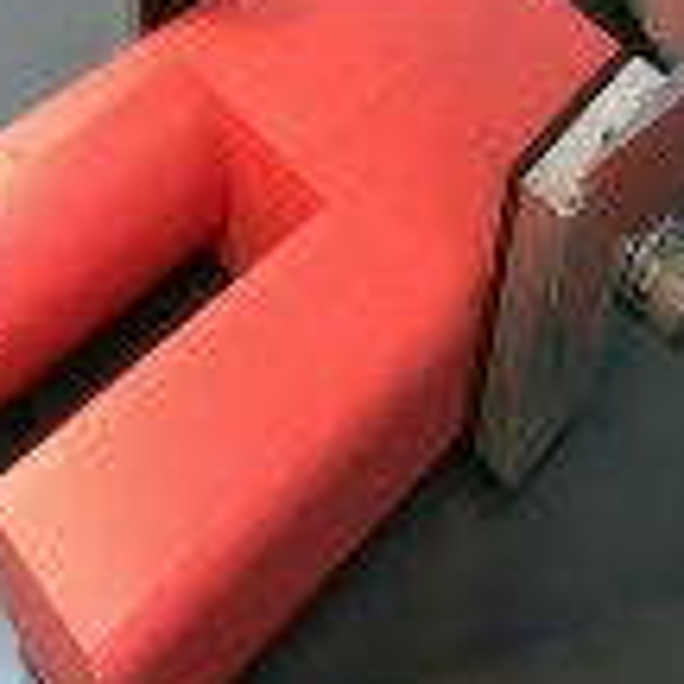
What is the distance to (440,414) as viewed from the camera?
12.8 centimetres

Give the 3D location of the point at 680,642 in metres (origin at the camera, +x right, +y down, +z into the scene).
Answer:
(0.036, 0.024, 0.107)

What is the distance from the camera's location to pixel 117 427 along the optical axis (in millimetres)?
111

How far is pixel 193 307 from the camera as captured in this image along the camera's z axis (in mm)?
149

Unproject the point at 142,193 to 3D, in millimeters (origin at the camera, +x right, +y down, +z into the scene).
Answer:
(-28, -15, 138)

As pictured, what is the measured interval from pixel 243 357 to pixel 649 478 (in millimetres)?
60

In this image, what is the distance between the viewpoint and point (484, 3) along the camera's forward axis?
0.153 meters

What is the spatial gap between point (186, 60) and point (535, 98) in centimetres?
5.0

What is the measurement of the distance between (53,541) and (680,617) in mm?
70

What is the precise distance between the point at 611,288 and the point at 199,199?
0.195ft

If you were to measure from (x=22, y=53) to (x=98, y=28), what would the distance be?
0.54 inches

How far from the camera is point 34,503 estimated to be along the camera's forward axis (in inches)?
4.19

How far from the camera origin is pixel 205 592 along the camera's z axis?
0.339 ft

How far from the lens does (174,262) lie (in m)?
0.148

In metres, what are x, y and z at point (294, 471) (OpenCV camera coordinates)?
(-0.005, 0.011, 0.110)

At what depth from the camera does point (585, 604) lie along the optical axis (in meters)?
0.128

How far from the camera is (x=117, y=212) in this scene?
0.445ft

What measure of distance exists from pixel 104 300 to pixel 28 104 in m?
0.041
